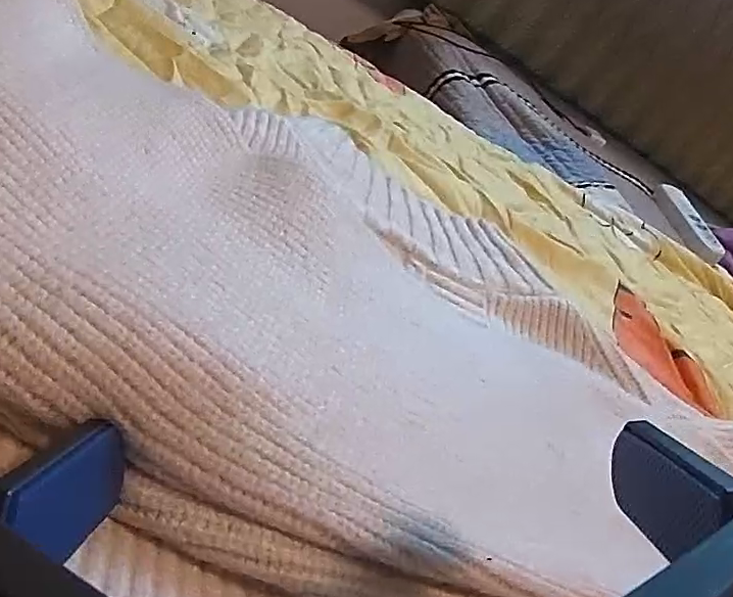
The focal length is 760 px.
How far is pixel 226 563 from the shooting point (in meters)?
0.149

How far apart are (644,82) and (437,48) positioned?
0.589 meters

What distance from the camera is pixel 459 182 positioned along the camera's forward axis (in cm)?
47.0

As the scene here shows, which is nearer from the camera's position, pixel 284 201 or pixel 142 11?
pixel 284 201

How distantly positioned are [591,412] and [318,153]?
0.512ft

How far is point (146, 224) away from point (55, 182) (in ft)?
0.086

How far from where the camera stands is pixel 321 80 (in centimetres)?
49.3

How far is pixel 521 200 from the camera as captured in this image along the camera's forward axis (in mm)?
589

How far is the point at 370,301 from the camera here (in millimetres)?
241

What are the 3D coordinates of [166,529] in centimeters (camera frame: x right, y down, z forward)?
(-4.0, 4.7, 14.6)

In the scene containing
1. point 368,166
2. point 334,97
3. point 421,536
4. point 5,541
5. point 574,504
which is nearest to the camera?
point 5,541

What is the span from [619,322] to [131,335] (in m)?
0.385

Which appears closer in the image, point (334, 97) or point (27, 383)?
point (27, 383)

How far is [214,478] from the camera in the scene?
5.81 inches

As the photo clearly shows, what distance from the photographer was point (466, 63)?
1124mm

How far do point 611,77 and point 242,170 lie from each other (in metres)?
1.409

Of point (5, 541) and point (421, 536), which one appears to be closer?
point (5, 541)

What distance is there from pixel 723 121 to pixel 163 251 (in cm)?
167.7

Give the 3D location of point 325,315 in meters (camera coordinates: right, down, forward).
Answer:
(-0.012, 0.005, 0.216)

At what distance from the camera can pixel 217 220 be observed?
21.4 cm

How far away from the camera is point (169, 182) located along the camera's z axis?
212 mm

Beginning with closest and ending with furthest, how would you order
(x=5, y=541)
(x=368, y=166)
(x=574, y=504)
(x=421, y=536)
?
(x=5, y=541) → (x=421, y=536) → (x=574, y=504) → (x=368, y=166)

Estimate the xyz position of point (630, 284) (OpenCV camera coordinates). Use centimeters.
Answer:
(21.0, -0.9, 58.6)
